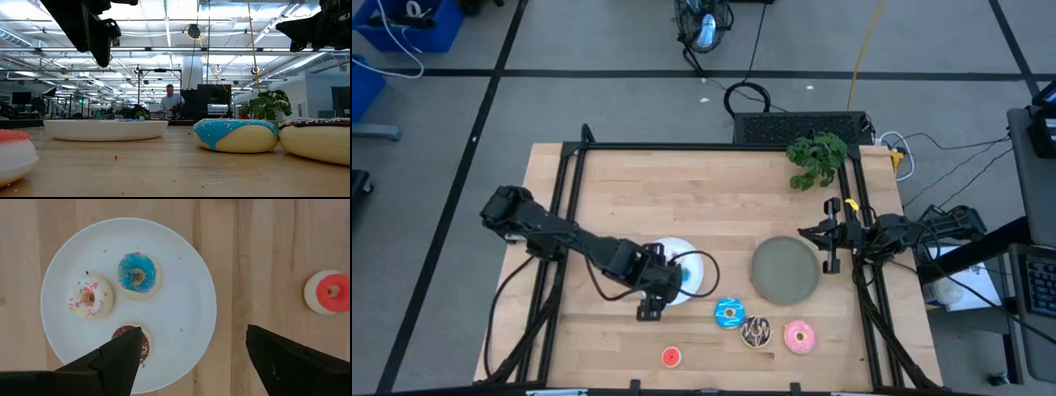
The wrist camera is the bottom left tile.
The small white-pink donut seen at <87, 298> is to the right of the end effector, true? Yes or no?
no

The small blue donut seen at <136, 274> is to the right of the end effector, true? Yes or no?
no

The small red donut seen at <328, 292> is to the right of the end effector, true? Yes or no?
yes

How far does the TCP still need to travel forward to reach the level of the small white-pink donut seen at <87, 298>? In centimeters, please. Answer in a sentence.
Along the gripper's pointing direction, the small white-pink donut seen at <87, 298> lies ahead of the fingertips by 9.1 cm.

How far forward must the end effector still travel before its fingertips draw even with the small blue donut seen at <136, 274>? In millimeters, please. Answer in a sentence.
The along-axis distance from the fingertips to the small blue donut seen at <136, 274> works out to 100 mm.

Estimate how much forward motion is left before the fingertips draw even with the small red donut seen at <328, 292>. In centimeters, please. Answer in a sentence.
Only counting the approach direction, the small red donut seen at <328, 292> is forward of the fingertip plane by 8.9 cm.

